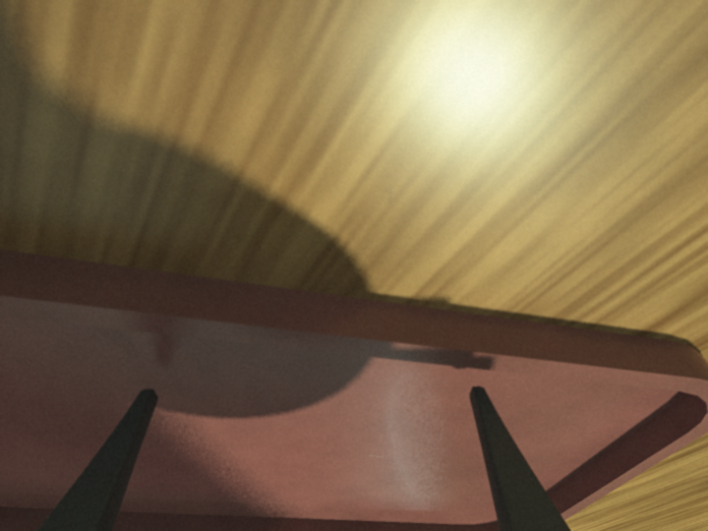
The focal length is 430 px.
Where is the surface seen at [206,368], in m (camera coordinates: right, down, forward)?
(-0.041, 0.029, 0.120)

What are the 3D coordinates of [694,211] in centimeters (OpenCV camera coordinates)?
(7.4, -1.2, 9.3)

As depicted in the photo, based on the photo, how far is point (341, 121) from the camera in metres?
0.076

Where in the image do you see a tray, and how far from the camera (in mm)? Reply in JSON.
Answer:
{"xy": [311, 407], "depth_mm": 136}

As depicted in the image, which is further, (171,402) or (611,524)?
(611,524)

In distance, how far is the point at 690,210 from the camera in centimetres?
9.3

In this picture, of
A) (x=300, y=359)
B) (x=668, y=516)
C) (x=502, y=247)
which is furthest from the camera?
(x=668, y=516)

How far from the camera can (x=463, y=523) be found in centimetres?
21.9

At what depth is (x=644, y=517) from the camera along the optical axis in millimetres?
233

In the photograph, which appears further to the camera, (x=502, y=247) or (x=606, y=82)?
(x=502, y=247)

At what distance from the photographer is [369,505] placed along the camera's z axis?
197 millimetres

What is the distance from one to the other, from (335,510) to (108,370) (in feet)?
0.433

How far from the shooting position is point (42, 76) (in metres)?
0.069

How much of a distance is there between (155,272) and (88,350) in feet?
0.116

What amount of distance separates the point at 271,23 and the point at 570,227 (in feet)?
0.240

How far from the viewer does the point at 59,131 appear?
0.248ft

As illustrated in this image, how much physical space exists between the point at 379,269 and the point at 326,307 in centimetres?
1.5

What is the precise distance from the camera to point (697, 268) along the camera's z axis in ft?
0.344
